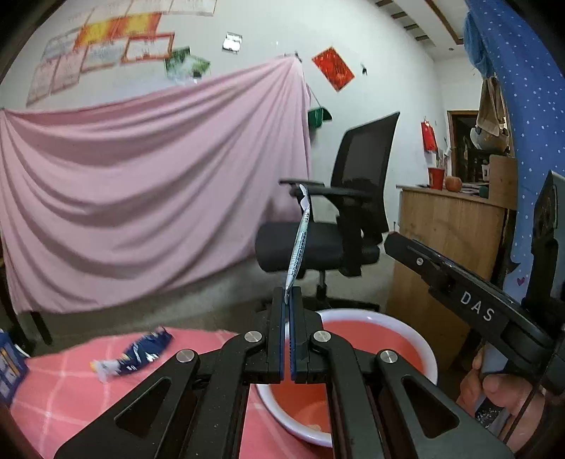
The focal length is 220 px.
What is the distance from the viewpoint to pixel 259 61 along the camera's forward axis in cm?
94.5

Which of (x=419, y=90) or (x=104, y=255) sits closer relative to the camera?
(x=104, y=255)

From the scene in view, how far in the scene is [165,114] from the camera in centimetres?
76.2

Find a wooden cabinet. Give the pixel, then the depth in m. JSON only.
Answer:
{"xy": [448, 240], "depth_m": 0.549}

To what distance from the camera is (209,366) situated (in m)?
0.066

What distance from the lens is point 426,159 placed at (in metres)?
2.123

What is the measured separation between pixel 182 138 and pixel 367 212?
855 mm

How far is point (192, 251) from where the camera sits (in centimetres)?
95.3

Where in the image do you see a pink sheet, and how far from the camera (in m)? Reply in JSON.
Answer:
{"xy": [141, 194], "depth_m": 0.777}

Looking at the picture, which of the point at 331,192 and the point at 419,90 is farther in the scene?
the point at 419,90

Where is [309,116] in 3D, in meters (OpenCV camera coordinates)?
(0.146, -0.702, 1.105)

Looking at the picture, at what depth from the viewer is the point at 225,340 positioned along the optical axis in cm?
33.4

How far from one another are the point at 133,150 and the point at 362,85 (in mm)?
1702

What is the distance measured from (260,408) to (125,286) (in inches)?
36.96

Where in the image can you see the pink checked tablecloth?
(63, 388)

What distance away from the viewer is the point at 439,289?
3.22 inches

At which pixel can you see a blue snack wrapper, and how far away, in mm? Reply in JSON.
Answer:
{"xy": [141, 353], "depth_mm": 236}

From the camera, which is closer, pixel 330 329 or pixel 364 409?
pixel 364 409

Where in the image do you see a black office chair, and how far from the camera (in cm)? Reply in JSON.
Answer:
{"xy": [346, 219], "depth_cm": 56.1}

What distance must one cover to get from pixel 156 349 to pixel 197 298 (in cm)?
90.3

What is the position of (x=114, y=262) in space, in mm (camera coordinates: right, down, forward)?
(-755, 109, 751)

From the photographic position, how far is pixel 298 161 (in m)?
1.144

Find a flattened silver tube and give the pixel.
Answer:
(298,240)
